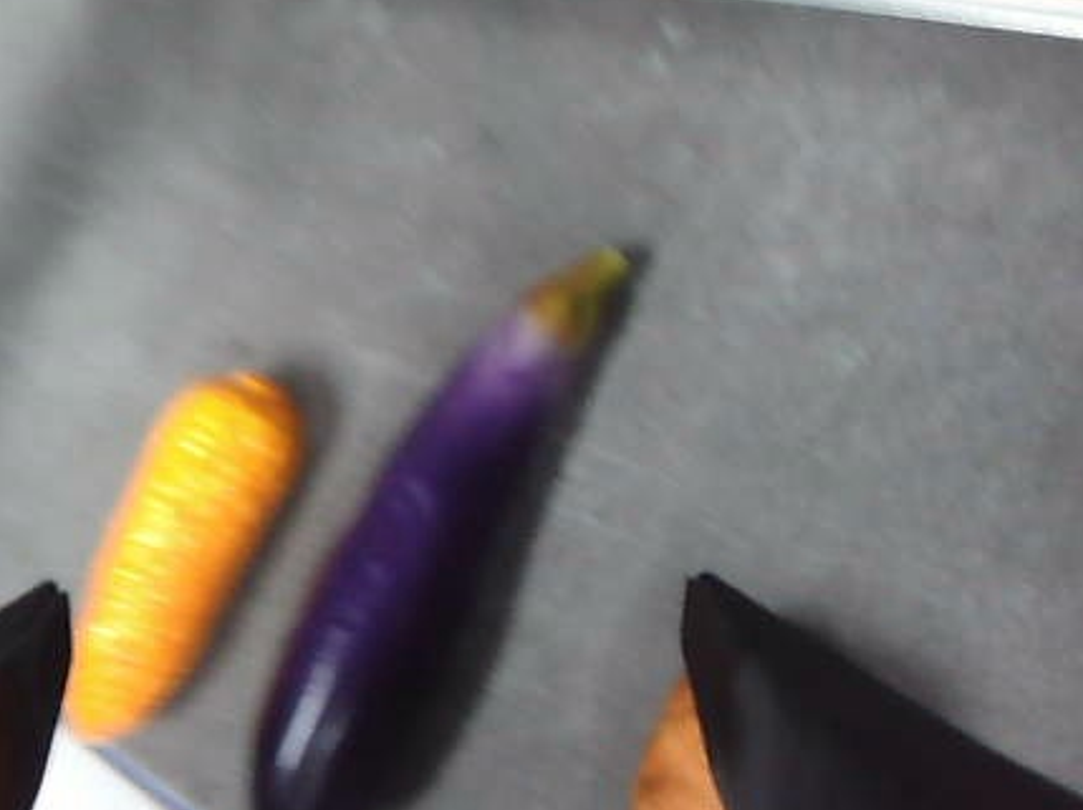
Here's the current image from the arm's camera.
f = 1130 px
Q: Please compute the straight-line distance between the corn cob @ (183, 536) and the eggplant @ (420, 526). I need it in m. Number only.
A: 0.093
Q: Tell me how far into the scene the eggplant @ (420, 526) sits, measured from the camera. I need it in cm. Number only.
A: 32.5
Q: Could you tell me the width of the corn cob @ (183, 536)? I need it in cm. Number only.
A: 4.8
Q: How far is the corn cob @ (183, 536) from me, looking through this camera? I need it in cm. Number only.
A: 37.6
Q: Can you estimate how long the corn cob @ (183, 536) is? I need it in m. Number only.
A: 0.137
